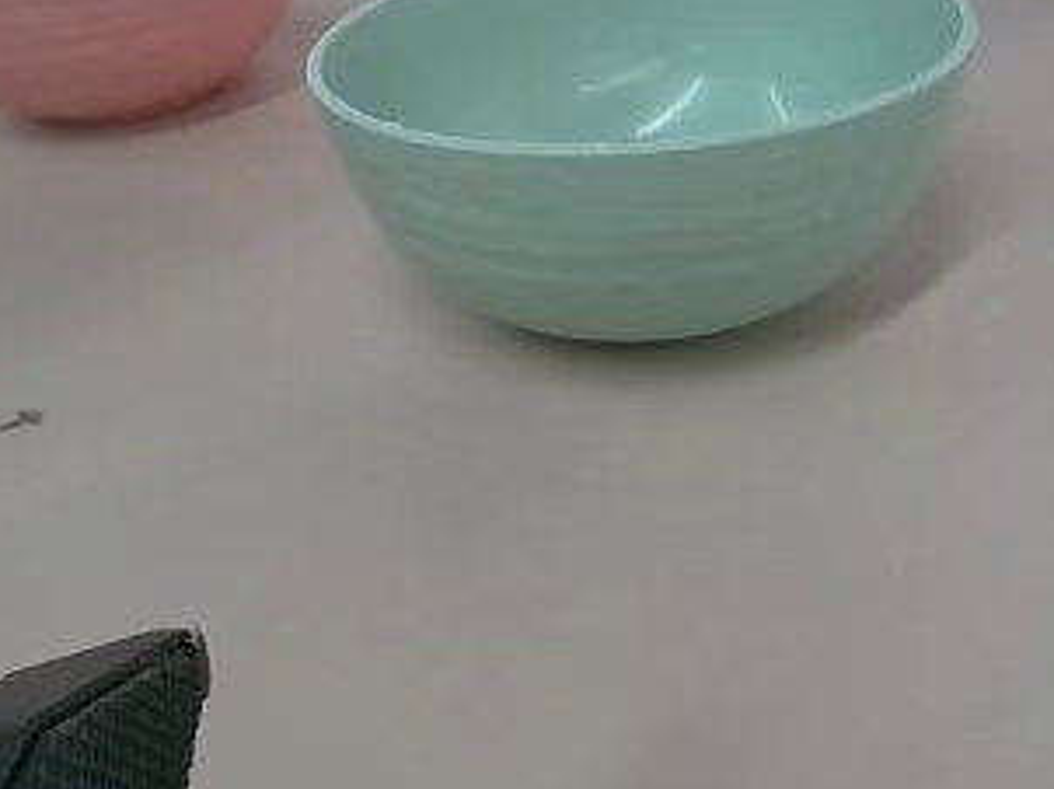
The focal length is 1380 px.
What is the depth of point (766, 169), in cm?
22.4
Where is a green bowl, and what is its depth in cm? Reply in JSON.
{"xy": [497, 99], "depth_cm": 31.1}
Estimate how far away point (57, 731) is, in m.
0.077
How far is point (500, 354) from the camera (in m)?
0.281
